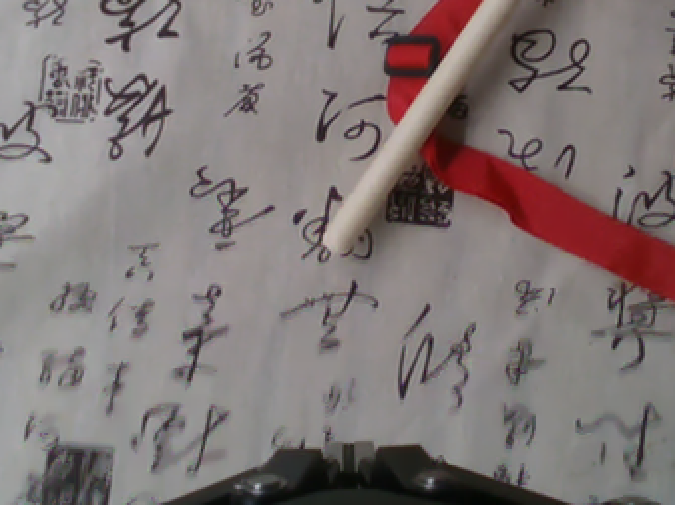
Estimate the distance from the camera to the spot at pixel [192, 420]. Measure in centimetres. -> 41.7
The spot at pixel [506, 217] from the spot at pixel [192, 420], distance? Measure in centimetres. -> 17.4
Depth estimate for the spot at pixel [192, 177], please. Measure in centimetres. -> 42.2
